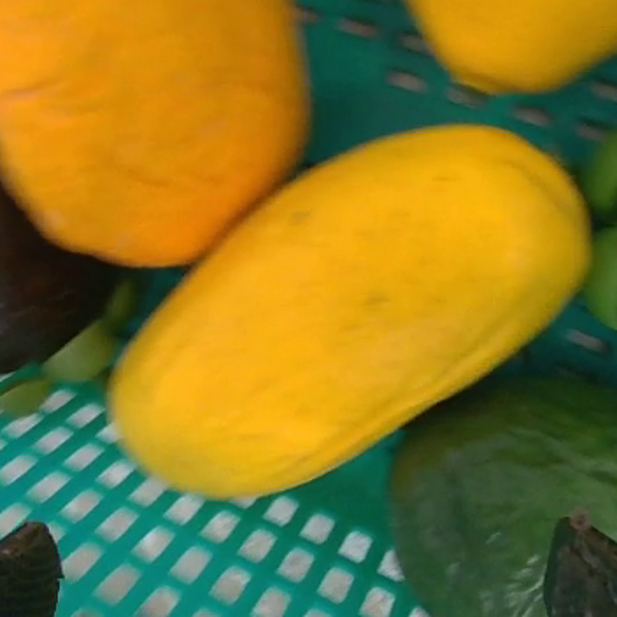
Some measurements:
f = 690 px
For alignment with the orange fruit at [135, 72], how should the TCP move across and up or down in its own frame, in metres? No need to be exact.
The sideways and vertical offset from the gripper's axis to the orange fruit at [135, 72] is 0.03 m to the left and 0.06 m up.
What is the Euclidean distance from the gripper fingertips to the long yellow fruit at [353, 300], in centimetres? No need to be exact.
roughly 5 cm
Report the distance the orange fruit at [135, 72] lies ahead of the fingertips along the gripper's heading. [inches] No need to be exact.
2 in more.
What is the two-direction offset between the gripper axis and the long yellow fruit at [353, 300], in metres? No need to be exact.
The gripper should go 0.01 m to the right and 0.02 m up.
